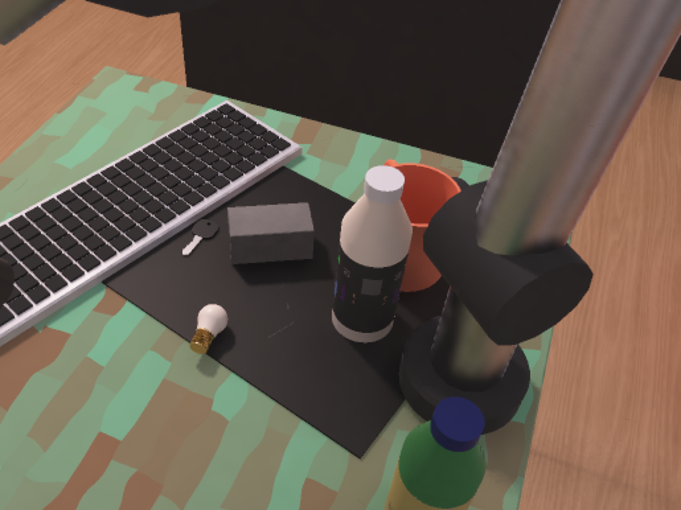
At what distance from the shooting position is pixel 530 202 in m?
0.44

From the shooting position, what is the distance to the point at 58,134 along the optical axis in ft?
2.73

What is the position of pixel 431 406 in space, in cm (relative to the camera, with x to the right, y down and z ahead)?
(7.3, 12.4, 58.1)

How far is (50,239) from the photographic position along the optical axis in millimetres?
696

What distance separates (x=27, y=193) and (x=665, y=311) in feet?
5.59

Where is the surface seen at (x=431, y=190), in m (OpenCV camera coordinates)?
(0.089, -0.063, 0.708)

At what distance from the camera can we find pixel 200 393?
60.6cm

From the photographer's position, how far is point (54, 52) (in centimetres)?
259.1

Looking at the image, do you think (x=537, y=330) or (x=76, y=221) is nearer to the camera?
(x=537, y=330)

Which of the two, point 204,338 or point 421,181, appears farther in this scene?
point 421,181

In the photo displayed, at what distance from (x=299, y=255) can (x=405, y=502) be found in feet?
1.00

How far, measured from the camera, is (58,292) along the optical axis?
651 millimetres

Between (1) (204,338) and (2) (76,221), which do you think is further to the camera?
(2) (76,221)

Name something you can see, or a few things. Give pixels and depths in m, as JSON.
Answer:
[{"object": "key", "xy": [201, 234], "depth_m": 0.729}, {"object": "bottle", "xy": [434, 481], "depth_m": 0.439}, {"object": "keyboard", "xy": [106, 225], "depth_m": 0.712}]

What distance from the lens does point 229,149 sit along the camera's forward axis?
80.8cm

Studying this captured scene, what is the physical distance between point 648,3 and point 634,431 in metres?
1.53

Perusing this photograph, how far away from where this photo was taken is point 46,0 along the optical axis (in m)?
0.21

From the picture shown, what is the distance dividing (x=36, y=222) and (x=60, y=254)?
0.05 metres
